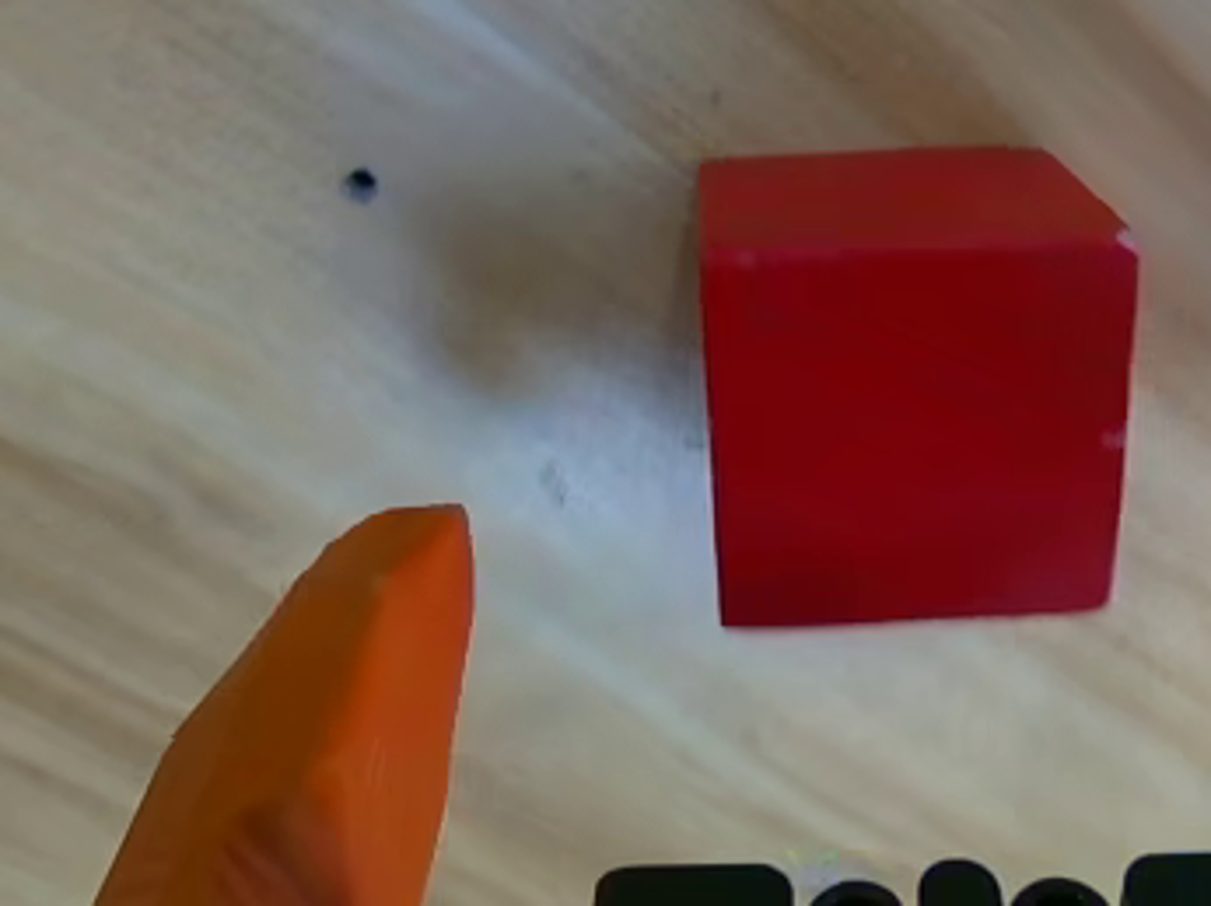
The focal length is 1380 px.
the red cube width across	0.04 metres
